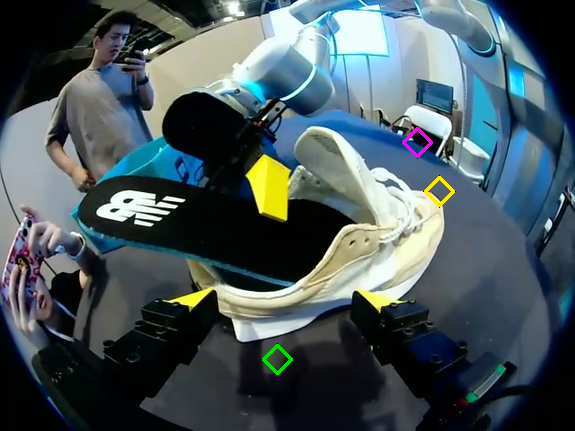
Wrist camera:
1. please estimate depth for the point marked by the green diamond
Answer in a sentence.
The distance from the camera to the point marked by the green diamond comes out to 5.8 inches.
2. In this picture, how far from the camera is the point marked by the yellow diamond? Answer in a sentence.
The point marked by the yellow diamond sits 11.1 inches from the camera.
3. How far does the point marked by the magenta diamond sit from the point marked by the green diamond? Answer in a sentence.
distance from the point marked by the green diamond to the point marked by the magenta diamond is roughly 52.3 inches
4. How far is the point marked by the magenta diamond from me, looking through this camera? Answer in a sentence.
The distance from the camera to the point marked by the magenta diamond comes out to 36.9 inches.
